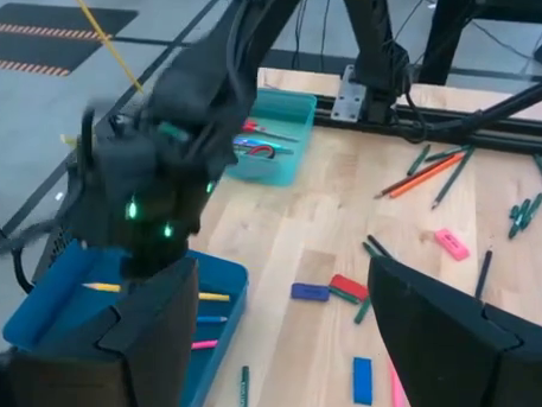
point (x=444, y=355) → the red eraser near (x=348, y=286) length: 18.1 inches
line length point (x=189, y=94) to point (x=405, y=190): 17.4 inches
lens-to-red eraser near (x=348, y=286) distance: 20.6 inches
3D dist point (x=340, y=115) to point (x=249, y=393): 20.3 inches
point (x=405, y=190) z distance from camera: 25.1 inches
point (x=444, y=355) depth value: 2.9 inches
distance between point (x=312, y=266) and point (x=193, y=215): 9.8 inches
